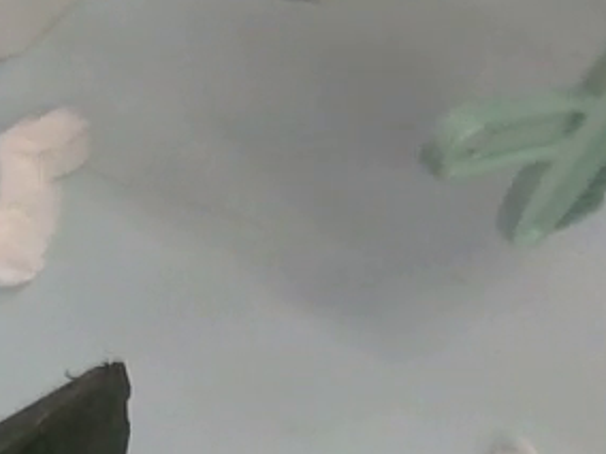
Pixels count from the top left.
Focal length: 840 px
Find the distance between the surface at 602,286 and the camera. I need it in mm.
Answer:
420 millimetres
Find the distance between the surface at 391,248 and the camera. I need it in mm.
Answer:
447 millimetres
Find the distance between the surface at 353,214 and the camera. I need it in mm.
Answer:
454 millimetres
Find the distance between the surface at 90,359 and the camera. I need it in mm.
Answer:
468 millimetres
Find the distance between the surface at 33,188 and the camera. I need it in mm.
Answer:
493 millimetres
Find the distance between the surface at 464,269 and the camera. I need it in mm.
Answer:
437 millimetres
